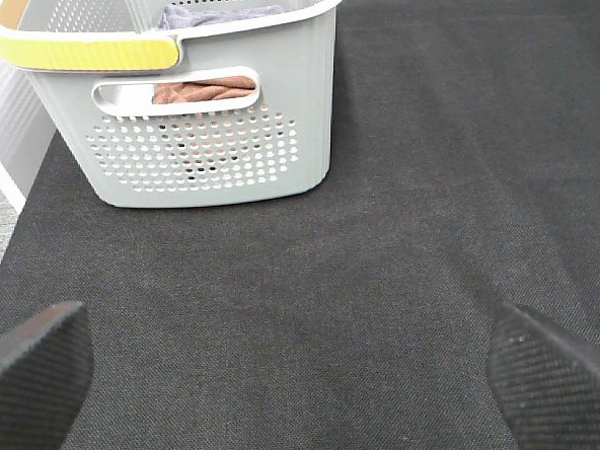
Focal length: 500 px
* **the grey basket at [215, 148] to the spot at pixel [140, 6] dist:** 32 centimeters
* **the spot at pixel [387, 404] to the spot at pixel [29, 219] dist:** 38 centimeters
* **the spot at pixel [448, 159] to the spot at pixel [133, 403] dist:** 36 centimeters
* **the spot at pixel [19, 434] to the spot at pixel [272, 52] dist:** 30 centimeters
